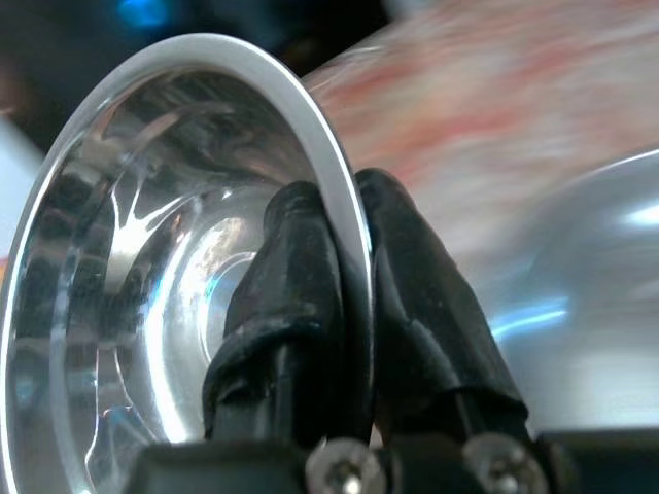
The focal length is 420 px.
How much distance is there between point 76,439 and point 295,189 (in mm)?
122

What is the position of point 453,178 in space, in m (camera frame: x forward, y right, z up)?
(0.355, 0.105, 0.054)

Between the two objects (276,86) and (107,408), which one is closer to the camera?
(276,86)

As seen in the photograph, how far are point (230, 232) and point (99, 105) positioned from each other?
0.172ft

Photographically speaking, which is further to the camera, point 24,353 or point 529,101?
point 529,101

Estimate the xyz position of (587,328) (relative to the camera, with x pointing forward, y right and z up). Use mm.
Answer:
(194, 121, -41)

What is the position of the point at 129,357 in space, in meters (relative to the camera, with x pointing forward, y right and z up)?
(0.144, -0.069, -0.040)

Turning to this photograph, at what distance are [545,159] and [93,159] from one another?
0.989 feet

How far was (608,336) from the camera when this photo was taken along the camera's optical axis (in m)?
0.189

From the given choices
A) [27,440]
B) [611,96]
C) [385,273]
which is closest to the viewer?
[385,273]

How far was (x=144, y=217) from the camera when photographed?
143 mm

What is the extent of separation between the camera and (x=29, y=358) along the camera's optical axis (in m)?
0.140

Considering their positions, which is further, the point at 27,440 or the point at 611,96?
the point at 611,96

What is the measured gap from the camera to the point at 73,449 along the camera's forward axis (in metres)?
0.135

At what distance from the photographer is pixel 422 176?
37.7 cm

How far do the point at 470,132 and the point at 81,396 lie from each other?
37.0 cm

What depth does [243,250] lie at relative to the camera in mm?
132

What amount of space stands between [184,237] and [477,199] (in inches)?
9.51

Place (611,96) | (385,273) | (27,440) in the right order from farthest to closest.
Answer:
1. (611,96)
2. (27,440)
3. (385,273)

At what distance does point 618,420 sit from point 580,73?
33.4 centimetres

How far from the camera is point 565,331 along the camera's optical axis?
0.646ft

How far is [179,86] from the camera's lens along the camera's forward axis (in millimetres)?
111

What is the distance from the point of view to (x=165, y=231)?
14.3 centimetres
